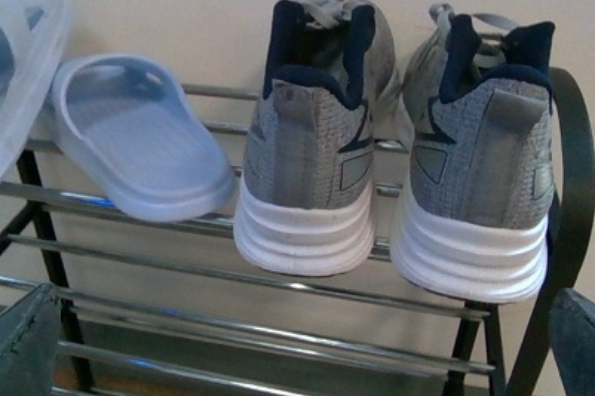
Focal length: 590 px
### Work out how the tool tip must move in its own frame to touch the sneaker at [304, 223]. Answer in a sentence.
Shift 17 mm right, 111 mm down and 182 mm forward.

